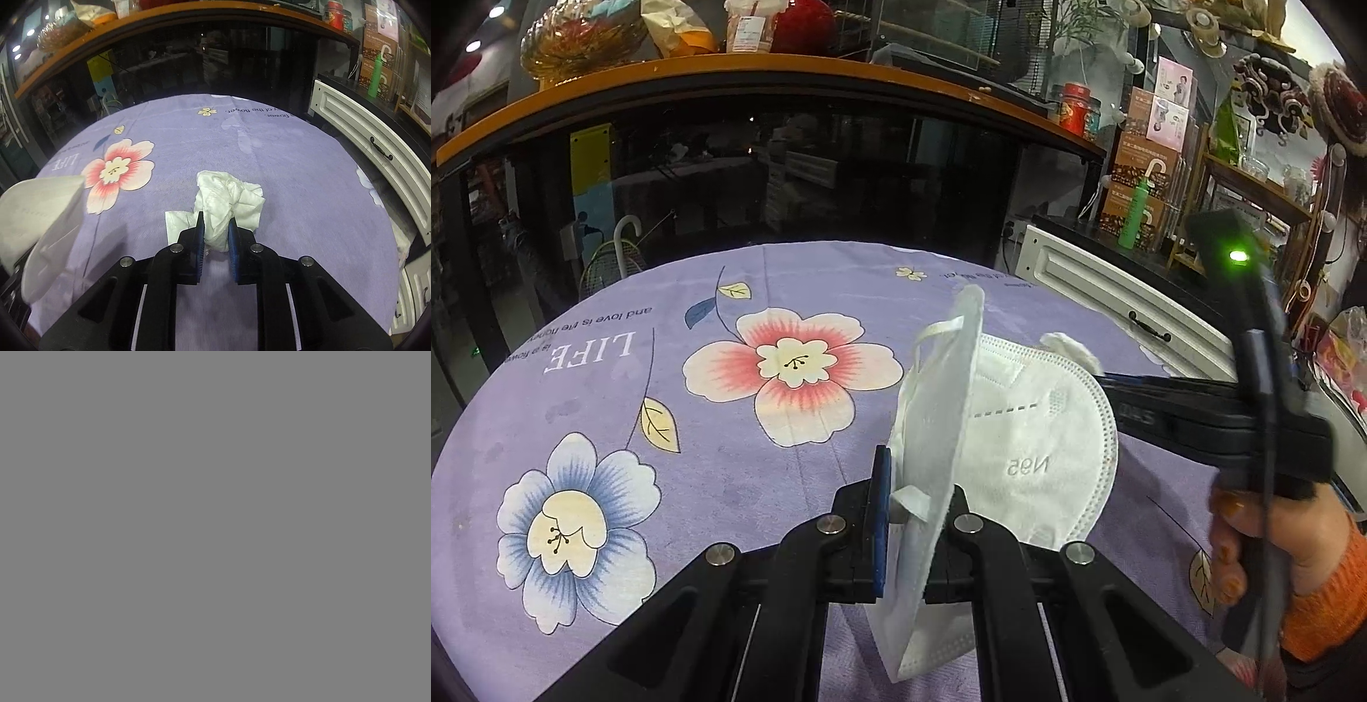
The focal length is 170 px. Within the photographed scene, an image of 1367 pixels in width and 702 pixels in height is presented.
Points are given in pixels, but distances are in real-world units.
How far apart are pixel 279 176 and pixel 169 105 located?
0.32 metres

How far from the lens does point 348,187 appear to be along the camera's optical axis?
0.559 feet

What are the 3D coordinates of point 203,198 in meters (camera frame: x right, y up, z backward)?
(-0.010, -0.019, -0.128)

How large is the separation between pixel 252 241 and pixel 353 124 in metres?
0.63

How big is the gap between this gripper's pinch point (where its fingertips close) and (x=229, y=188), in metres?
0.03

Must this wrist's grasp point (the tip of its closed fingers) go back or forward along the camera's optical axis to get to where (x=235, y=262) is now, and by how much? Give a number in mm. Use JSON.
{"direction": "back", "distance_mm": 56}

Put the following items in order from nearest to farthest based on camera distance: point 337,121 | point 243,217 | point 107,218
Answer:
point 243,217
point 107,218
point 337,121

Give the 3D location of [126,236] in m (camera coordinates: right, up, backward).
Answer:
(-0.102, -0.069, -0.159)

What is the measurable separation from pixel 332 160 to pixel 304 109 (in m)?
1.09

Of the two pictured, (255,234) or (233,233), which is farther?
(255,234)

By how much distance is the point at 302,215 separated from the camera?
0.16m

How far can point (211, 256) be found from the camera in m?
0.14

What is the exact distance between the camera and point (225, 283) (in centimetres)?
12.3

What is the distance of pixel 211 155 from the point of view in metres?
0.23

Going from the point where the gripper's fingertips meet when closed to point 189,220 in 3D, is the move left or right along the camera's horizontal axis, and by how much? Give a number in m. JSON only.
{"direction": "left", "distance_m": 0.022}

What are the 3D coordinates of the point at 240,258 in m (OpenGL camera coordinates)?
(0.012, -0.041, -0.074)

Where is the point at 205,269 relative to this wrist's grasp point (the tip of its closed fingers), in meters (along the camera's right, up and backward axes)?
(-0.010, -0.049, -0.004)

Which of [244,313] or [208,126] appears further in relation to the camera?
[208,126]

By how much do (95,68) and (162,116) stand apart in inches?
38.83

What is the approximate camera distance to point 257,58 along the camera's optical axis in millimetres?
1096

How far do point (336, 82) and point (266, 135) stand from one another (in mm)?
524

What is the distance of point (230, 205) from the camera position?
11.9 cm

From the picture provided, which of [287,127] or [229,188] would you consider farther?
[287,127]

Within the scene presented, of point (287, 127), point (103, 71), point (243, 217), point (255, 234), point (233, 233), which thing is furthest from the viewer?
point (103, 71)

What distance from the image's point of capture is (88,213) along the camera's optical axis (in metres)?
0.18

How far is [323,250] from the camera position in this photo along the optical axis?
0.420ft

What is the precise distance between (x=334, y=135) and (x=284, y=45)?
0.86 m
